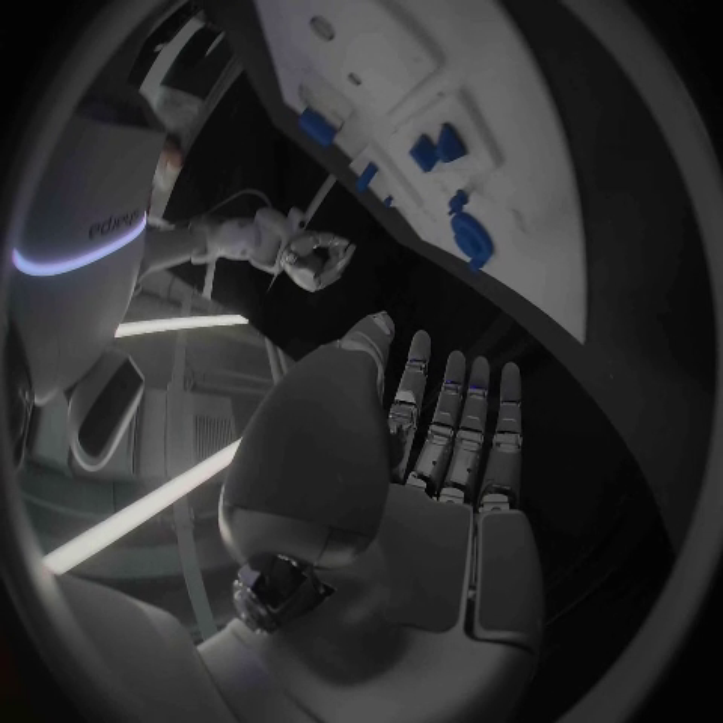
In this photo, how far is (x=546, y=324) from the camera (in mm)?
220

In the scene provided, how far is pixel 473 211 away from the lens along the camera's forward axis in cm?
17.7

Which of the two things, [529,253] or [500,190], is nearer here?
[500,190]

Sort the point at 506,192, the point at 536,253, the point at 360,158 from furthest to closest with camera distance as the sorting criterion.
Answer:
the point at 360,158, the point at 536,253, the point at 506,192

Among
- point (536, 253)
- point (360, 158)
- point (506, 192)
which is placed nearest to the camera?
point (506, 192)

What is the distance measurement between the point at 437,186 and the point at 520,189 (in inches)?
4.52

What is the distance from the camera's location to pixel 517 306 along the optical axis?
27.0 cm

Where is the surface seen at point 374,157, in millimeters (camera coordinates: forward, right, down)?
(229, 12, -228)

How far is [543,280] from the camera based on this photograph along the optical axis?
15.9 centimetres

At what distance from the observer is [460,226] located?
0.21 metres

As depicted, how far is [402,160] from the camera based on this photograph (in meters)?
0.19

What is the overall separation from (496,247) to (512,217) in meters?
0.07

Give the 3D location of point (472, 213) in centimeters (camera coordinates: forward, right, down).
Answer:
(18.2, 11.5, -13.1)

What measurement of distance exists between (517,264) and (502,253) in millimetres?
21

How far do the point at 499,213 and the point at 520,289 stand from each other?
112 mm

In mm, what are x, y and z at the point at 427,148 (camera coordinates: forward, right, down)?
(136, 54, -151)

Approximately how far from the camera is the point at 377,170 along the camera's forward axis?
10.15 inches

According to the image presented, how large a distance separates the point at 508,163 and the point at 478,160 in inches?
1.07

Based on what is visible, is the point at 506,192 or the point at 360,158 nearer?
the point at 506,192

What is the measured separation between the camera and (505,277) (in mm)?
231

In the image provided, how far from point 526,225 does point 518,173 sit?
1.80 inches

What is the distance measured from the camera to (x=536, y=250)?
135 mm
